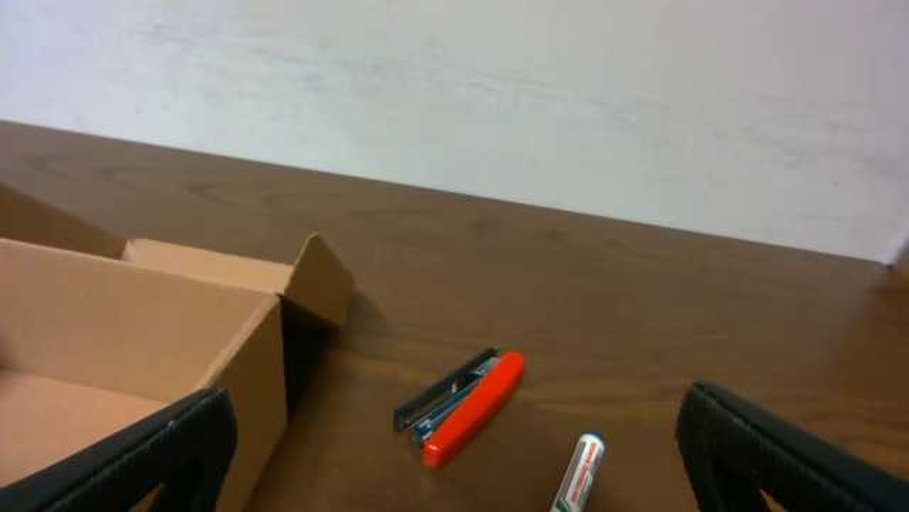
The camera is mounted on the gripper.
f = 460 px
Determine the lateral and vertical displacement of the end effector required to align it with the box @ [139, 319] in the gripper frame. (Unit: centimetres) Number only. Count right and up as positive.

[-17.1, -6.6]

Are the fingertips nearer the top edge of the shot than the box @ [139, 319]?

no

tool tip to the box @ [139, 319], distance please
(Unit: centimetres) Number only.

23.1

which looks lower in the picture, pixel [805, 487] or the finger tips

pixel [805, 487]

